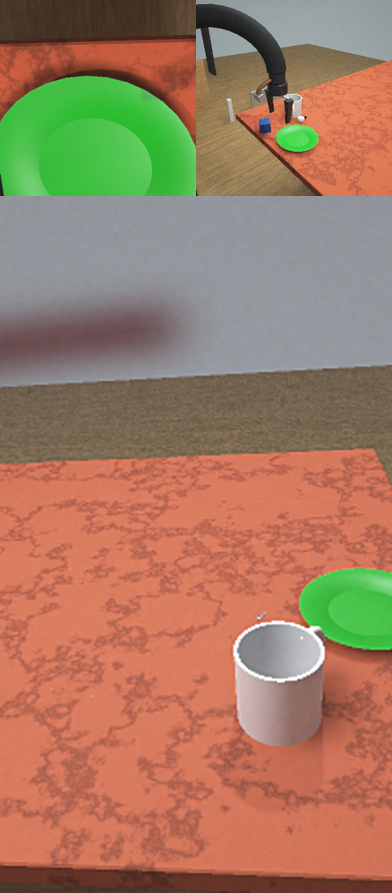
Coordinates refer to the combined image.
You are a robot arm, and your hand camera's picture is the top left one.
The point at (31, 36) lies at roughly one hundred three centimetres from the camera.
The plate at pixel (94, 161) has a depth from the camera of twenty-four centimetres.
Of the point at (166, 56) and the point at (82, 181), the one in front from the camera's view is the point at (166, 56).
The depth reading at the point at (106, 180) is twenty-four centimetres.
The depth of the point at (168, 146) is twenty-two centimetres.
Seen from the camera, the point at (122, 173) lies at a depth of twenty-four centimetres.
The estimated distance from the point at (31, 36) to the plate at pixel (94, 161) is eighty-seven centimetres.
